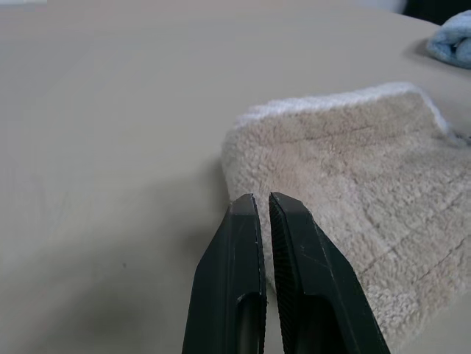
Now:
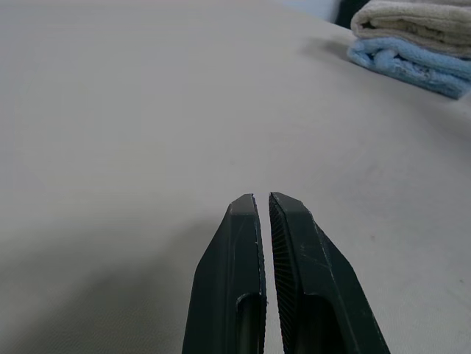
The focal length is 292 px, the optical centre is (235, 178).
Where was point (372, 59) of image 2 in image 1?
[453, 52]
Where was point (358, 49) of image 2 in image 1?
[439, 39]
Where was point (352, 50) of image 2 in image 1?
[432, 42]
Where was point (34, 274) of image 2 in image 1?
[194, 229]
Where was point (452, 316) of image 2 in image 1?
out of view
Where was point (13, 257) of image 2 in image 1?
[178, 217]
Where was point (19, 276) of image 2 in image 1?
[185, 230]
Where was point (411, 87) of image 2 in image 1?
out of view
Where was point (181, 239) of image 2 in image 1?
hidden
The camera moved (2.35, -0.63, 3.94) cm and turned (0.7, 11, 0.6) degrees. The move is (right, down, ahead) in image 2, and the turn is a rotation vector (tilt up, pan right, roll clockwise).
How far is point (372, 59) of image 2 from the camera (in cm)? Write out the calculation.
In image 1: (453, 52)
Lens distortion: small
Corrected for the turn = (453, 52) rotated by (-0.7, -11, -0.6) degrees = (374, 68)
Disparity in y = 68 − 59 = 9 px, too small to triangulate
Depth ≈ 38.8 cm
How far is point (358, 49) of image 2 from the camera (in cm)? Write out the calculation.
In image 1: (439, 39)
Lens distortion: small
Corrected for the turn = (439, 39) rotated by (-0.7, -11, -0.6) degrees = (363, 56)
Disparity in y = 56 − 49 = 7 px, too small to triangulate
Depth ≈ 39.0 cm
